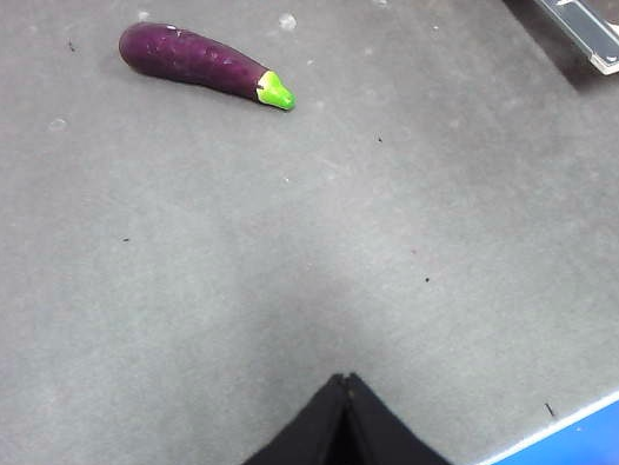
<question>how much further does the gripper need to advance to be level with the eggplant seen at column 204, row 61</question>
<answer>About 37.9 cm along the axis.</answer>
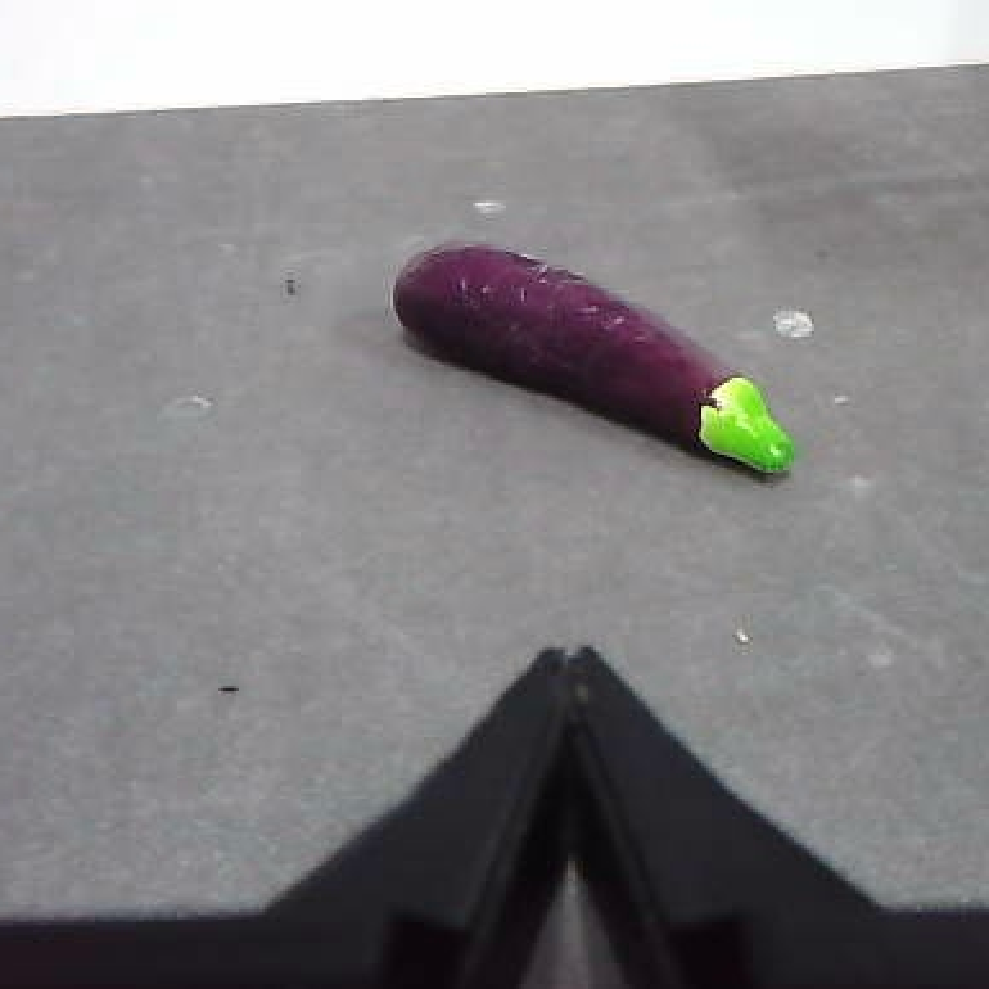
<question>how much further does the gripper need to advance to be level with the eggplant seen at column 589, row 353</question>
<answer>About 26.9 cm along the axis.</answer>
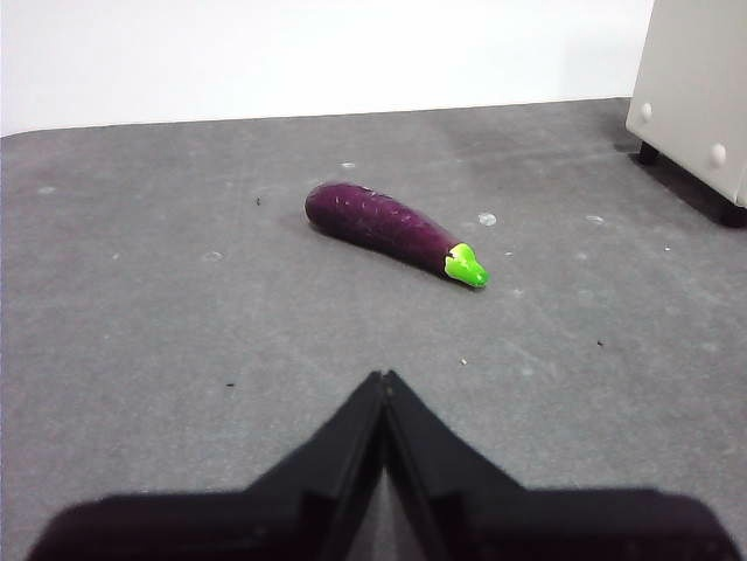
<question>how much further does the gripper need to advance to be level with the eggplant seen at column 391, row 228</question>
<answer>About 27.0 cm along the axis.</answer>
